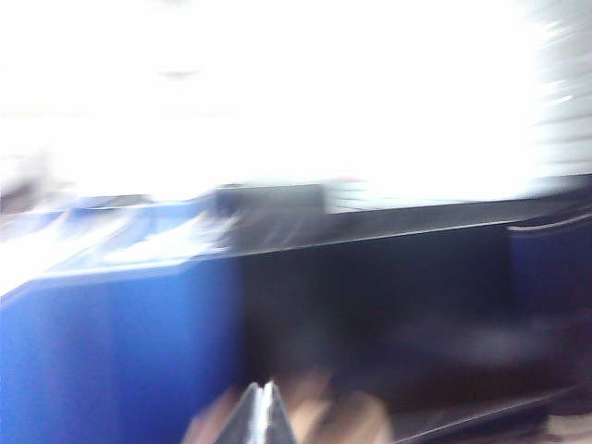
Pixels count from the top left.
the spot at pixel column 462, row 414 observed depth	28.7 in
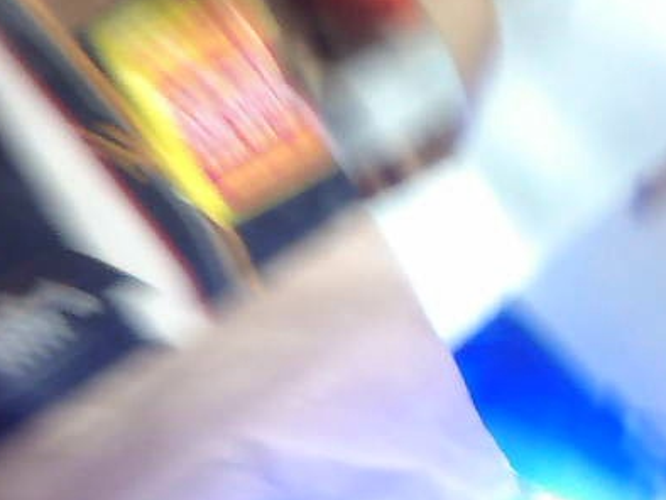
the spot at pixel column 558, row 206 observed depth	13.6 in
